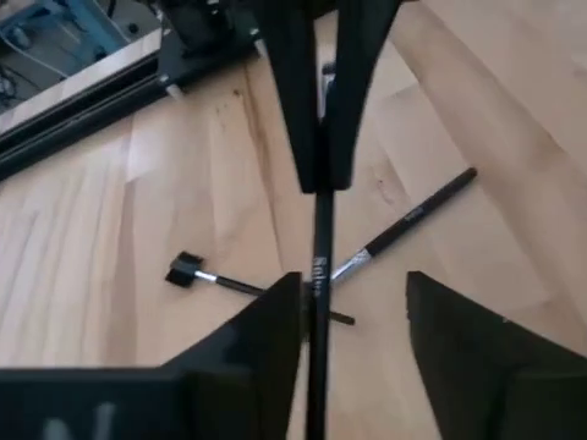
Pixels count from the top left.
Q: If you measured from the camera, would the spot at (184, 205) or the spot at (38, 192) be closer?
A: the spot at (184, 205)
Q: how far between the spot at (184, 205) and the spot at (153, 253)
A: 4.6 centimetres
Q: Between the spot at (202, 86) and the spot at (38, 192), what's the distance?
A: 21.3 centimetres
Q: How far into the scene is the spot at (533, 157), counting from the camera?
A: 22.6 centimetres
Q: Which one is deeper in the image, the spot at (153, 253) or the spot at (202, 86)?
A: the spot at (202, 86)
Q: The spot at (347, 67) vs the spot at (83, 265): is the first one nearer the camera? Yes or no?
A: yes
